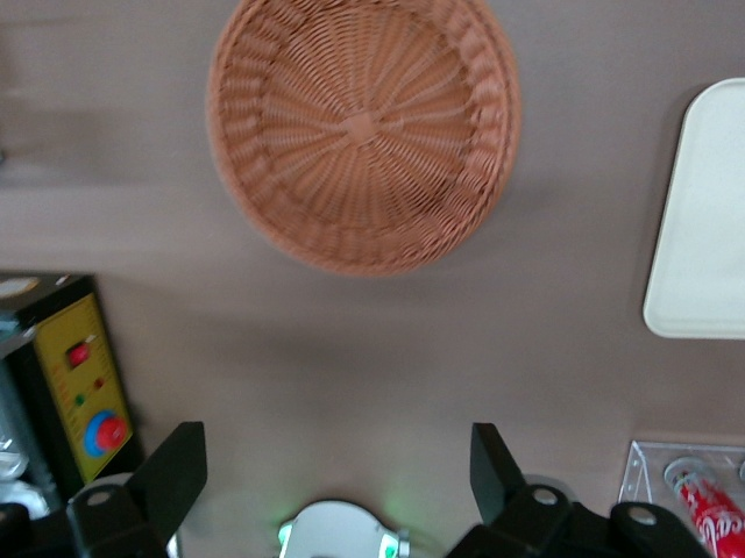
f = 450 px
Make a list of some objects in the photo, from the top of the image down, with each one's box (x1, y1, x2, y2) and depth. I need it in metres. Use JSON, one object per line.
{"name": "round wicker basket", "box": [207, 0, 520, 276], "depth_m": 0.464}
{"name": "white plastic tray", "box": [644, 78, 745, 338], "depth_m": 0.492}
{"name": "yellow and black control box", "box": [0, 272, 143, 501], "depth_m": 0.539}
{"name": "red soda can", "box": [665, 457, 745, 558], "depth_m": 0.495}

